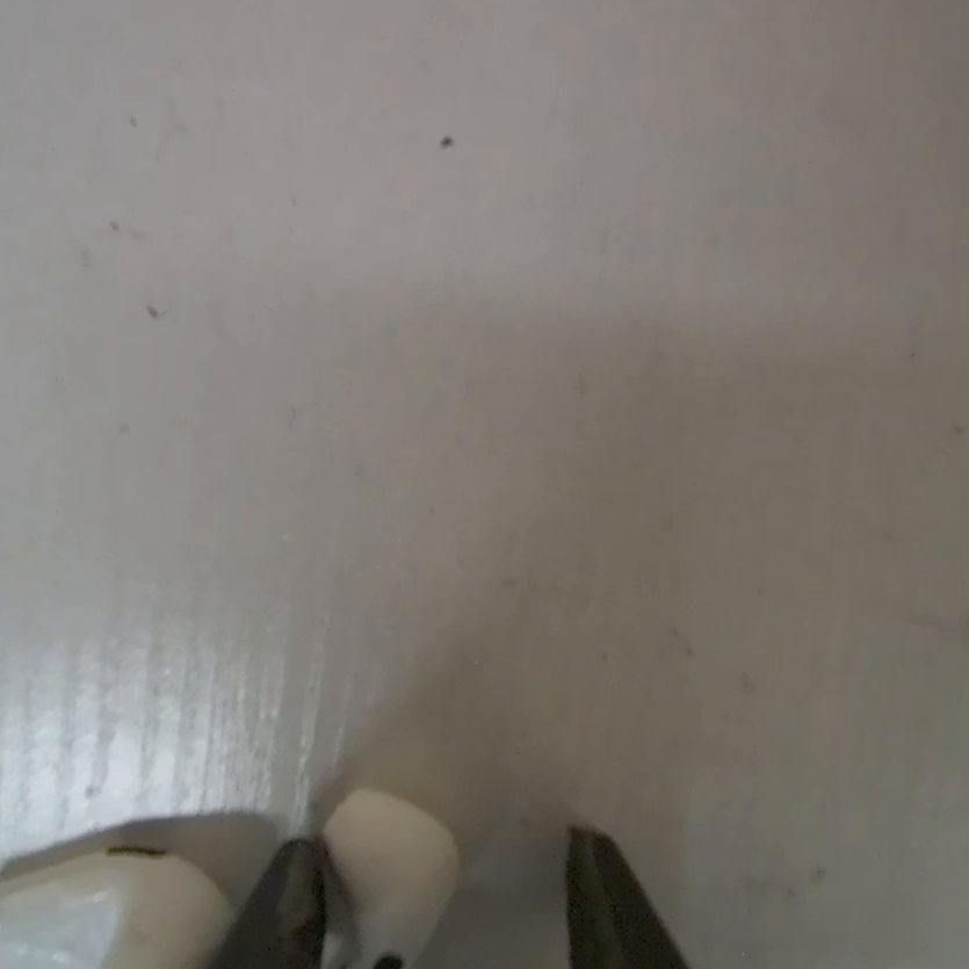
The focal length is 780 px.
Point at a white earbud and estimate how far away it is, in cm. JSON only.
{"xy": [390, 847], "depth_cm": 9.6}
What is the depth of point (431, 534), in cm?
9.5
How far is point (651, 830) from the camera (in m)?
0.100
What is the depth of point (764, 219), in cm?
9.2
